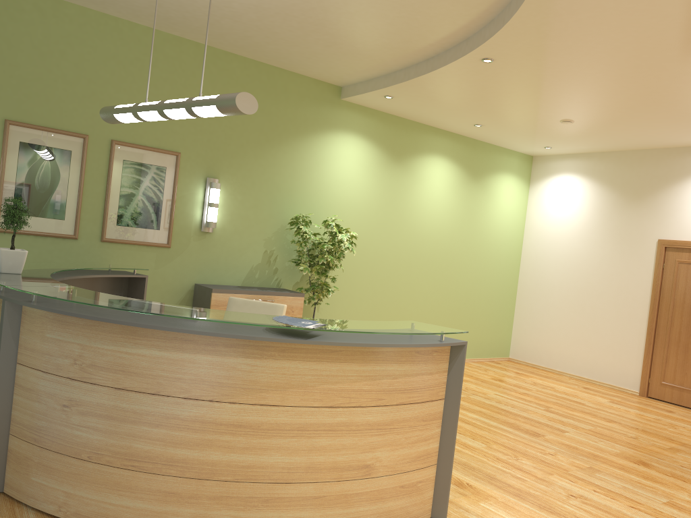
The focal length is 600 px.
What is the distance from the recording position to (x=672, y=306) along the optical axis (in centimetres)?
780

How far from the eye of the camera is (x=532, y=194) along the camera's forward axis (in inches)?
380

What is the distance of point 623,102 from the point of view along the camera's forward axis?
6.16 meters

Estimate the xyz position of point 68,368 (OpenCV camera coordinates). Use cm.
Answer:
(-141, 56, 304)

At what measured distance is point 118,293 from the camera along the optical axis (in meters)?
5.64

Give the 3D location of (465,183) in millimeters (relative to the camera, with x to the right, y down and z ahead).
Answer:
(1778, -1120, 8831)

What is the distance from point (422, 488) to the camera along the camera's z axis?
3445 millimetres

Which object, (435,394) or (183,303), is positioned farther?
(183,303)

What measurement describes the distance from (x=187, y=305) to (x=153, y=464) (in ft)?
11.8

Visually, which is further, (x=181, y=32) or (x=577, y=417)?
(x=577, y=417)

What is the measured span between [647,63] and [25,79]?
5.39 metres

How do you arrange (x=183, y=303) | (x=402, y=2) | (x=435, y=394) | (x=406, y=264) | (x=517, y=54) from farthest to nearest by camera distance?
1. (x=406, y=264)
2. (x=183, y=303)
3. (x=517, y=54)
4. (x=402, y=2)
5. (x=435, y=394)

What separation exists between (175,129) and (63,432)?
386 centimetres

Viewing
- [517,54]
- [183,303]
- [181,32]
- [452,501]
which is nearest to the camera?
[452,501]

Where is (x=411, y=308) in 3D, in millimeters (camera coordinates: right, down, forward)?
(922, 695, 8390)

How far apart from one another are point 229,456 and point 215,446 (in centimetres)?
8

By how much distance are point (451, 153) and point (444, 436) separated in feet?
18.9

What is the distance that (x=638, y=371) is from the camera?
809cm

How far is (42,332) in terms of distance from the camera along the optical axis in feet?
10.3

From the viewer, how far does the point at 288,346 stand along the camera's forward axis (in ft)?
9.75

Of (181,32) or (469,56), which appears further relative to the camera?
(181,32)

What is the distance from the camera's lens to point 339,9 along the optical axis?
4952 millimetres

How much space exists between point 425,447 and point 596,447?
2.77m
